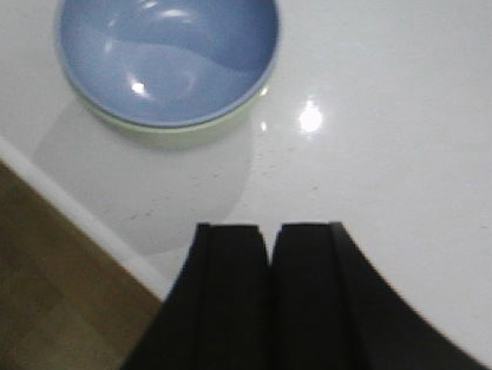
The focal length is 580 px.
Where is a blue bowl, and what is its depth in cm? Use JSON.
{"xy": [166, 30], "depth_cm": 40.7}
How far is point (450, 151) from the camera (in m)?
0.40
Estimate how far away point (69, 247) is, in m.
1.12
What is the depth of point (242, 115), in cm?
35.1
